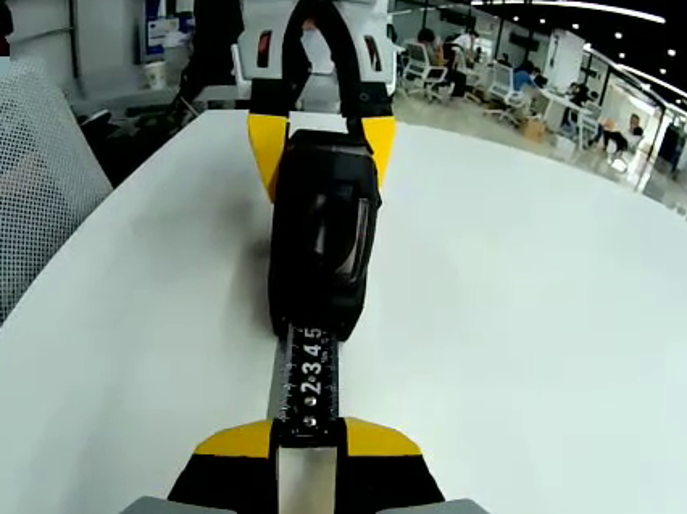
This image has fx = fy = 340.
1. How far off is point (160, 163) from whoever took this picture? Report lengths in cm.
about 29.7 centimeters
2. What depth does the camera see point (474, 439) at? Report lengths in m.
about 0.132 meters
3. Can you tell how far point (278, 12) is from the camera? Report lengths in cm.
about 14.9 centimeters
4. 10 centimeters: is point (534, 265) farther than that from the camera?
yes
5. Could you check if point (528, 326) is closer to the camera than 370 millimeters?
yes
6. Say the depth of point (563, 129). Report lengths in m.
about 3.642 meters
